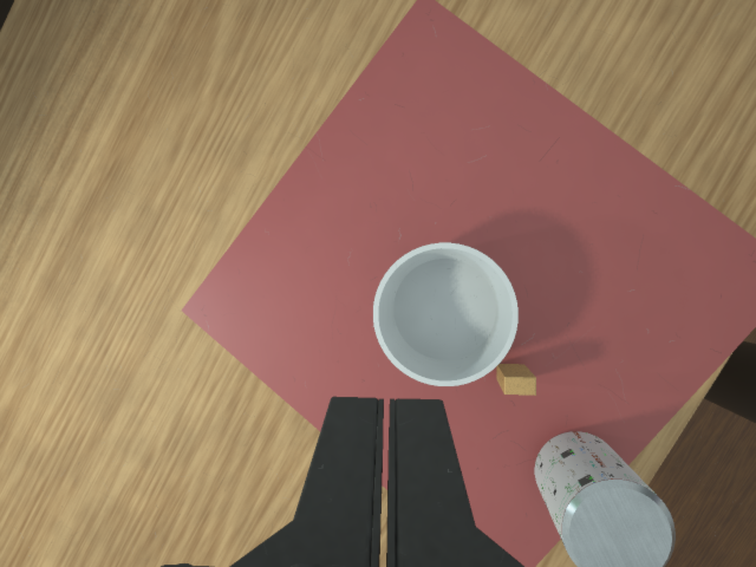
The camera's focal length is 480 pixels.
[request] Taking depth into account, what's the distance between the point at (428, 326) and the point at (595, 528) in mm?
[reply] 202 mm
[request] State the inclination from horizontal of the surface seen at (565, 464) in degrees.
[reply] 90 degrees
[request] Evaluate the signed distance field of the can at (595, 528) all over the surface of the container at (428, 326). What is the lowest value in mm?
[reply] 93 mm
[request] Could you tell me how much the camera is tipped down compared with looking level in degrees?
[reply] 82 degrees
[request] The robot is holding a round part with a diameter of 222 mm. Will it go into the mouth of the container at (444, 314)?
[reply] No
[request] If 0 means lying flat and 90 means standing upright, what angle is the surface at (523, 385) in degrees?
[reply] 0 degrees
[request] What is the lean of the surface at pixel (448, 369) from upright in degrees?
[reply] 7 degrees
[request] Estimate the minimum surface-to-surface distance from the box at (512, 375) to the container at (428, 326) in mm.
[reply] 12 mm
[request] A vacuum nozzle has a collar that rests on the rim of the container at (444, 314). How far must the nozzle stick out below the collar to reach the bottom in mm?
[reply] 60 mm
